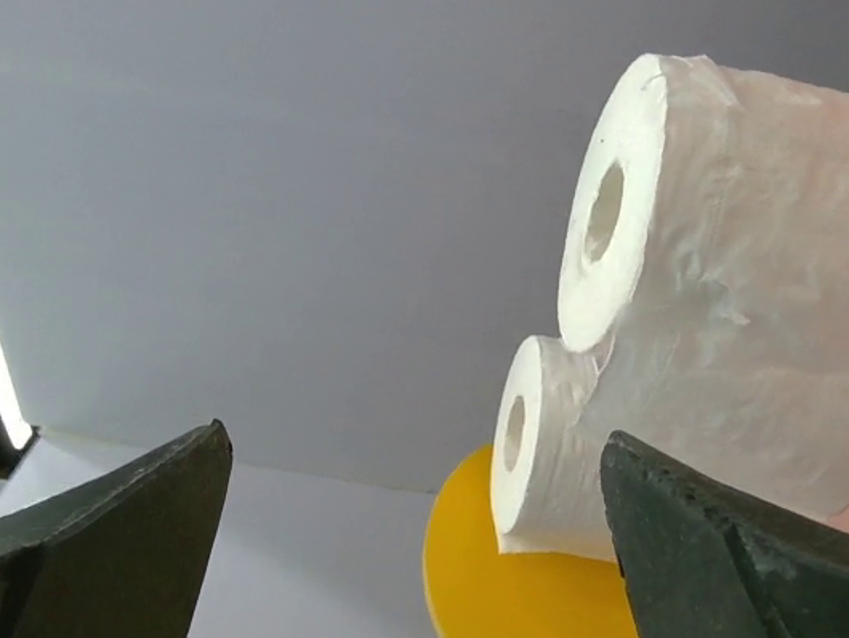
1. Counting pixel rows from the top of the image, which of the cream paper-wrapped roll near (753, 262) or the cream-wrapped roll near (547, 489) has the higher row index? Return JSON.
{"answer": "the cream-wrapped roll"}
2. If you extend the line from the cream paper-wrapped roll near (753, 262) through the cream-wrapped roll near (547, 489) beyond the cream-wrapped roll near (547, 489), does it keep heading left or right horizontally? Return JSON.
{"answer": "left"}
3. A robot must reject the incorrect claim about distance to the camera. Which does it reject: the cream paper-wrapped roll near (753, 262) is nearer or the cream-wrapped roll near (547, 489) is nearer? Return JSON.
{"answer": "the cream-wrapped roll is nearer"}
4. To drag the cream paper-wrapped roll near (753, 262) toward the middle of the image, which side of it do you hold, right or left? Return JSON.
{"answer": "left"}
